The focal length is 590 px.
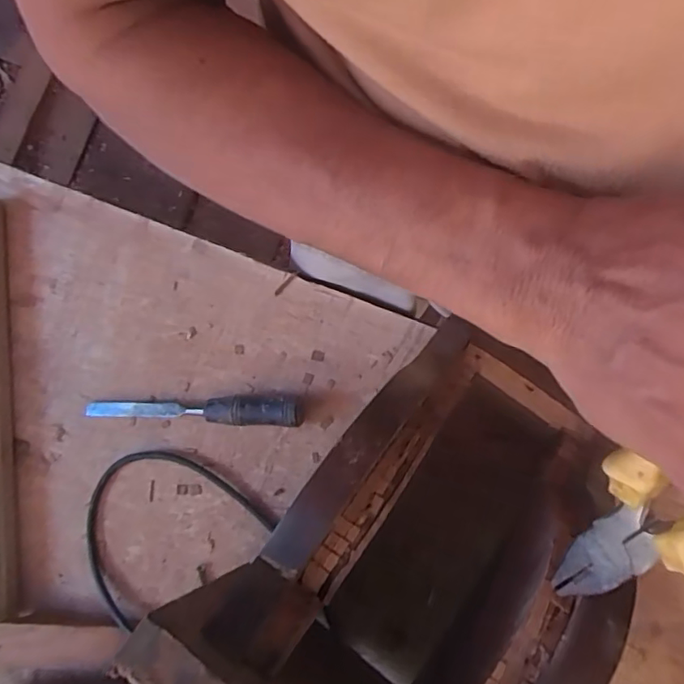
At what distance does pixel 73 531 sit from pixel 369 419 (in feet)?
1.183

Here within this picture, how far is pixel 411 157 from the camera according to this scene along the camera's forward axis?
0.743 feet

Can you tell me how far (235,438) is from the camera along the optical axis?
53.9 cm

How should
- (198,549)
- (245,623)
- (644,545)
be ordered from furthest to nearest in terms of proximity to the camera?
(198,549)
(245,623)
(644,545)

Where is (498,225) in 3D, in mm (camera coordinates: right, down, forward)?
(57, -42, 212)

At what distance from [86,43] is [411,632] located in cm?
47.0

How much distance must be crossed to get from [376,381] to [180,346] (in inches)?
7.43

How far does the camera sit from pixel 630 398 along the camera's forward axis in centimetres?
18.7

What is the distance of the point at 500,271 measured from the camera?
0.213m

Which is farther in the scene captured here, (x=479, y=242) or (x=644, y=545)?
(x=644, y=545)

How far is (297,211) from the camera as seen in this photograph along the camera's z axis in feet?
0.795

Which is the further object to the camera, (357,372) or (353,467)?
(357,372)

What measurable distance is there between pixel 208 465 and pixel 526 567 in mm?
302

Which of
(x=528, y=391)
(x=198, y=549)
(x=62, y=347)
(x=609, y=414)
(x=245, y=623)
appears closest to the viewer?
(x=609, y=414)

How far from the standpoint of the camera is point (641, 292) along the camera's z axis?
0.181 metres

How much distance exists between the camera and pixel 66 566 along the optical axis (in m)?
0.524

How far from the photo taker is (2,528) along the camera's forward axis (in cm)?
52.2

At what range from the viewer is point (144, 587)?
0.515 meters

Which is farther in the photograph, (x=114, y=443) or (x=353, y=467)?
(x=114, y=443)

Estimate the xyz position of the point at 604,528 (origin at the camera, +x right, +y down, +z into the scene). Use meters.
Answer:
(0.117, 0.083, 0.262)

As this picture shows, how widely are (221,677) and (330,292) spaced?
375 millimetres

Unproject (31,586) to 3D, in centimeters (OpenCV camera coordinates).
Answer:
(-27.3, 21.5, 51.8)

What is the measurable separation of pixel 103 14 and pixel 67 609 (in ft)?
1.583
